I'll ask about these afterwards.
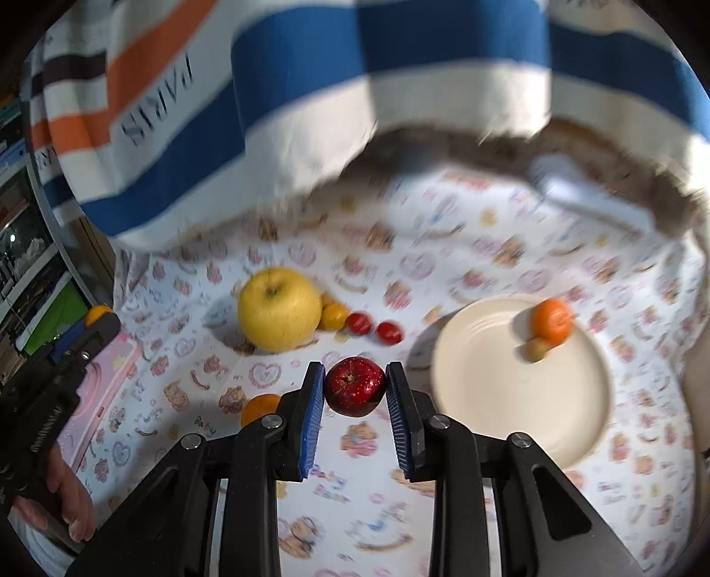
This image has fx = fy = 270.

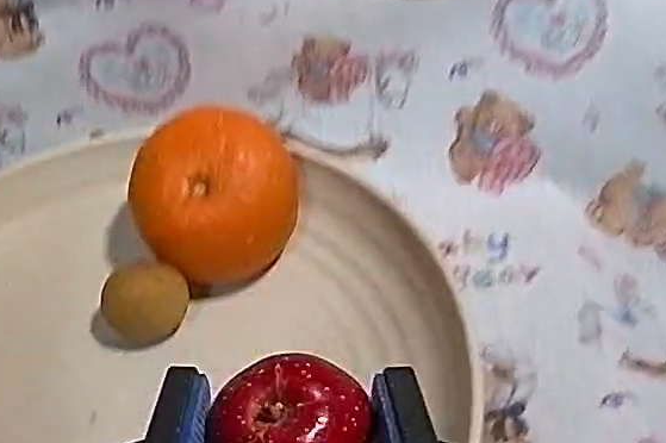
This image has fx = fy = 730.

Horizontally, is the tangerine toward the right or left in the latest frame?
Left.
